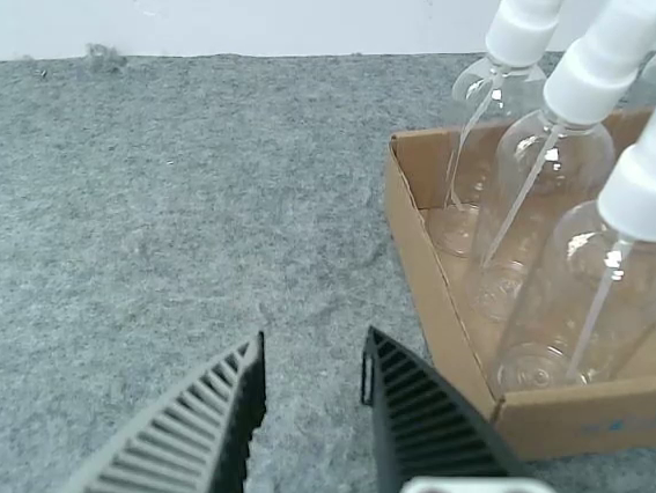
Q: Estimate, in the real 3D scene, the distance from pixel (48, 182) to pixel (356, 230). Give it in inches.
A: A string stretched from pixel (48, 182) to pixel (356, 230) would measure 8 inches.
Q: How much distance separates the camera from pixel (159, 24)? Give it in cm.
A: In this image, the depth of pixel (159, 24) is roughly 44 centimeters.
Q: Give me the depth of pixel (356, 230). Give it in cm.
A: The range from the camera to pixel (356, 230) is 31 centimeters.
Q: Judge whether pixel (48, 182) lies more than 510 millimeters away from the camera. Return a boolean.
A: False
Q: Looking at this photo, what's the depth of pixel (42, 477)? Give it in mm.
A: From the lens, pixel (42, 477) is about 225 millimeters away.
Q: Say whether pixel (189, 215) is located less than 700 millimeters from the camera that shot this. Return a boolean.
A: True
